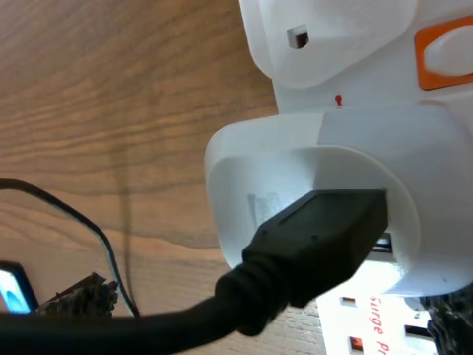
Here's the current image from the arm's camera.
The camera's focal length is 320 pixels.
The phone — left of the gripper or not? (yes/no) yes
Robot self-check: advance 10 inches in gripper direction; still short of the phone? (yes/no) no
